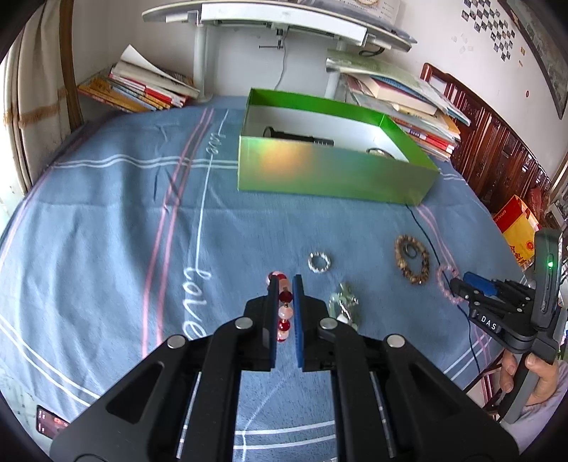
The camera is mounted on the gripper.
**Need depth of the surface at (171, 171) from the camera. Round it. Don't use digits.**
Twenty-seven centimetres.

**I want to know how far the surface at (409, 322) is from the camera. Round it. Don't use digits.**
Eighteen centimetres.

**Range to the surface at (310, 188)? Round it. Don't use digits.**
Twenty-six centimetres.

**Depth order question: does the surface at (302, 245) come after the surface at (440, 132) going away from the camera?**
No.

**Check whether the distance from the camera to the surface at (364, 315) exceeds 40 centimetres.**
No.

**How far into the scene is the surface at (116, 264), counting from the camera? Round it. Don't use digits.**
Seventeen centimetres.

